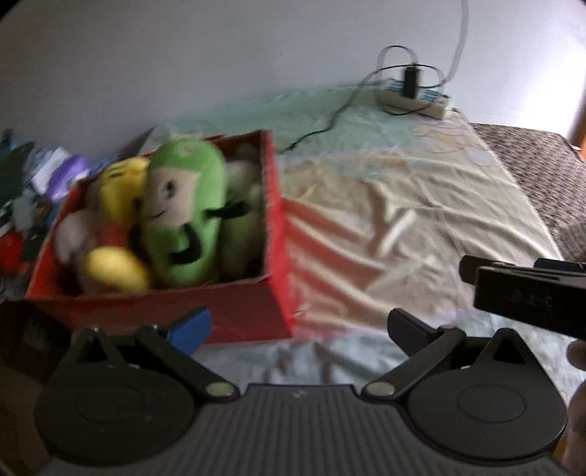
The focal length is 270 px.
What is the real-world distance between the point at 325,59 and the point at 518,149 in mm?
664

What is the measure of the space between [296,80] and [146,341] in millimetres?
677

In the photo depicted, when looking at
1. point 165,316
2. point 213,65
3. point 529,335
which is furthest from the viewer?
point 213,65

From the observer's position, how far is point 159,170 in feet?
0.614

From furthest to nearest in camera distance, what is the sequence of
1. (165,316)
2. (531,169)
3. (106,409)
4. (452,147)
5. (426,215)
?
(531,169), (452,147), (426,215), (165,316), (106,409)

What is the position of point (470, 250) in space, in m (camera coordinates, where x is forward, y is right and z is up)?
(0.313, 0.222, -0.009)

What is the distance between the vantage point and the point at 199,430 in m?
0.043

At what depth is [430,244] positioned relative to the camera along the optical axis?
32.4 centimetres

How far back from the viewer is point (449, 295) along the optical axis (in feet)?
0.920

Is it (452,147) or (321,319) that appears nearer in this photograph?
(321,319)

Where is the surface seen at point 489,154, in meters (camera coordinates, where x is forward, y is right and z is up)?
(0.431, 0.376, 0.179)

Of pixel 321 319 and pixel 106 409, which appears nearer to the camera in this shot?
pixel 106 409

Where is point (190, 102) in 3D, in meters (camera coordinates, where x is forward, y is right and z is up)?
(0.586, -0.284, 0.360)

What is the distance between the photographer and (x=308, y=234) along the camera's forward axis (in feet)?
1.139

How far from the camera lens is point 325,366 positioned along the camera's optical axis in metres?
0.250

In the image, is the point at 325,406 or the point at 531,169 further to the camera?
the point at 531,169

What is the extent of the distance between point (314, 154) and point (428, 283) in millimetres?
282

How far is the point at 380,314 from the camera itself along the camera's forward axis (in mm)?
278

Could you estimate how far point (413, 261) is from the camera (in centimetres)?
31.1

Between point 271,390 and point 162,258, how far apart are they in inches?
6.75

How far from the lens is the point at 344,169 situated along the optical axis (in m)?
0.419

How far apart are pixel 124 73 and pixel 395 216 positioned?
0.696 m

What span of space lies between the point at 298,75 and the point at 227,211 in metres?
0.549
